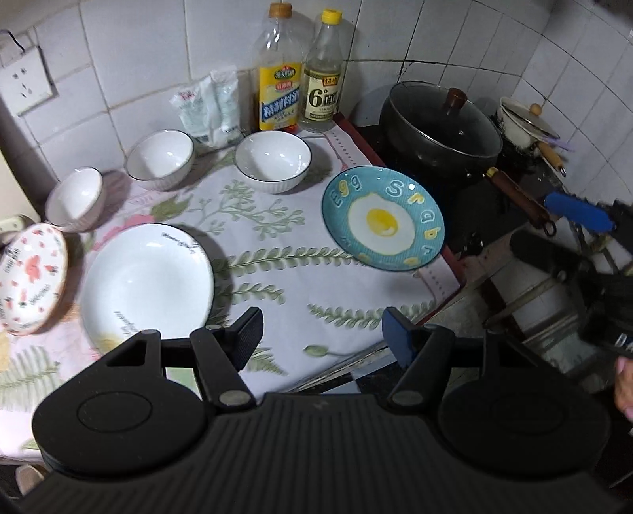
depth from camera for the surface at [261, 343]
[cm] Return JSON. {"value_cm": 34.2}
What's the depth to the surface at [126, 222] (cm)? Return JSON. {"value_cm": 39.5}
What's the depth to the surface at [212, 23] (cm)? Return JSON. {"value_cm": 32.8}
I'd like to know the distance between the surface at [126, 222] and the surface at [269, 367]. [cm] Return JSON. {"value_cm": 31.3}
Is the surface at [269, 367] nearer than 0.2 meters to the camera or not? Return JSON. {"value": false}
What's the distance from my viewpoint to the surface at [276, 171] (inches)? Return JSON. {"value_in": 18.8}
